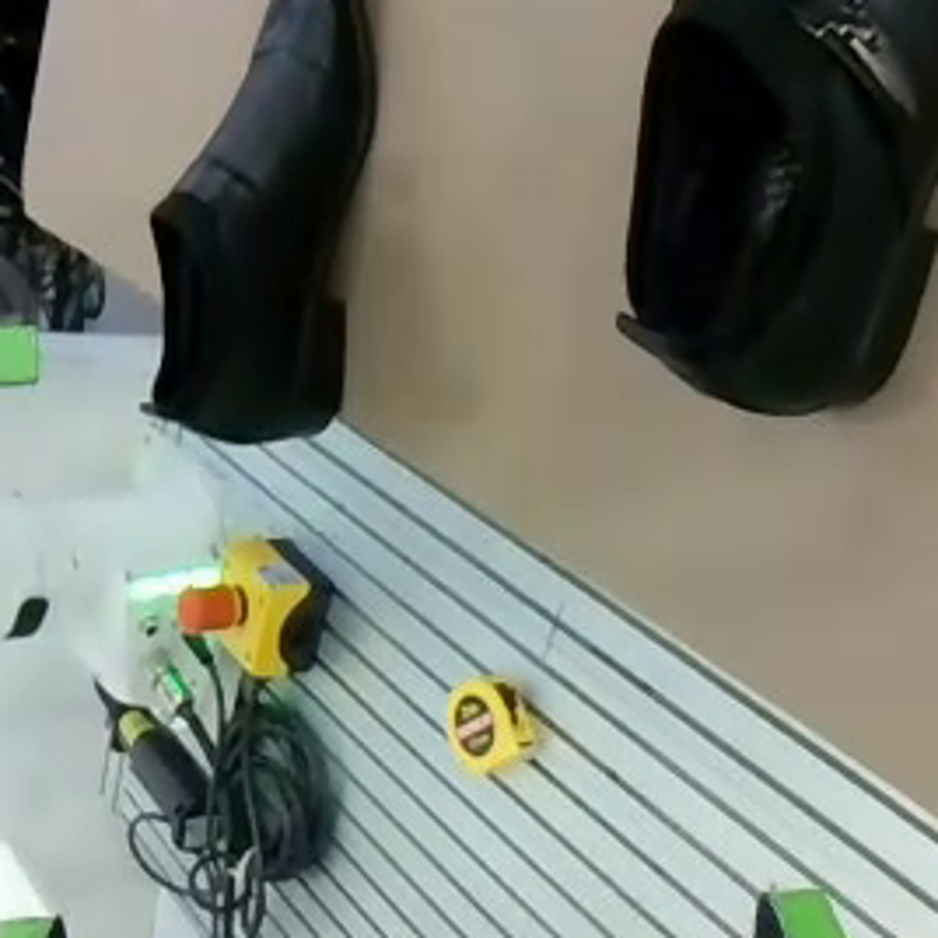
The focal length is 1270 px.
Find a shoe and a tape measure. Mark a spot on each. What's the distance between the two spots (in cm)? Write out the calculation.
Shoe: at (824, 54), depth ≈ 33.9 cm
Tape measure: at (488, 726), depth ≈ 78.5 cm
Gap in the image plane ≈ 26.1 cm
Depth gap = 78.5 − 33.9 = 44.6 cm
Straight-line distance = √(gap in the image plane² + depth gap²) = √(26.1² + 44.6²) = 51.7 cm
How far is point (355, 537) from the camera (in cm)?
91.8
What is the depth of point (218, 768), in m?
1.024
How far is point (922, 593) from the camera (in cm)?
41.5
